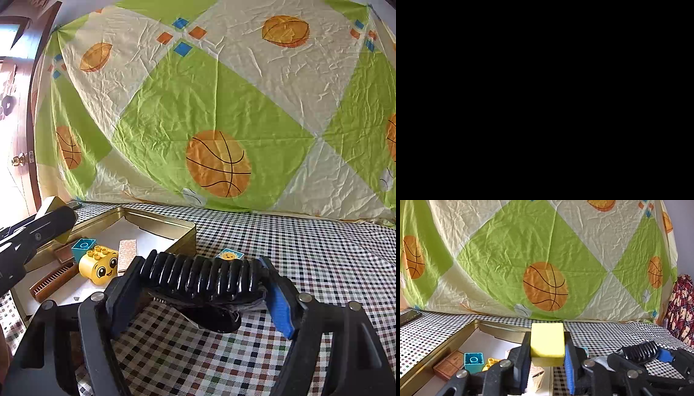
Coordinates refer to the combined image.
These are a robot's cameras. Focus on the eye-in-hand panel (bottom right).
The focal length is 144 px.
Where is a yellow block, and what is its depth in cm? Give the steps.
Location: (547, 342)
Edge pixels: (530, 345), (564, 344)
Size in the image = sqrt((564 - 530)**2 + (345 - 344)**2) = 34 px
Physical size ~ 2.5 cm
Distance from the camera = focal length * physical size / size in the image = 144 * 2.5 / 34 = 10.6 cm
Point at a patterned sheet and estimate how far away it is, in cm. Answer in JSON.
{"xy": [527, 232], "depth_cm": 41.3}
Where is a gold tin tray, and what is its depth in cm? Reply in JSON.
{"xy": [433, 357], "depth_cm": 16.8}
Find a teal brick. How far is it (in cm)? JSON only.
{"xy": [473, 361], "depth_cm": 18.7}
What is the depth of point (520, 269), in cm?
43.8
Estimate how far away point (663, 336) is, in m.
0.456
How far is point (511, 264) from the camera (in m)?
0.429
